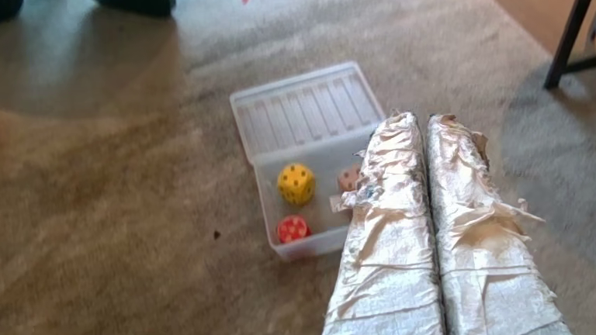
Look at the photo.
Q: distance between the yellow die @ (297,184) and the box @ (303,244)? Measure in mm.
They're about 119 millimeters apart.
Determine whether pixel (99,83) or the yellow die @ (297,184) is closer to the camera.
The yellow die @ (297,184), it seems.
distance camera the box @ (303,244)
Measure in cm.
Close to 76.9 centimeters.
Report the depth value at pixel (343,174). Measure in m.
That's 0.852 meters.
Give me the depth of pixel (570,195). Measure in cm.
The depth is 82.5 centimeters.
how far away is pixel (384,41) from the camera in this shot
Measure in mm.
About 1103 millimeters.
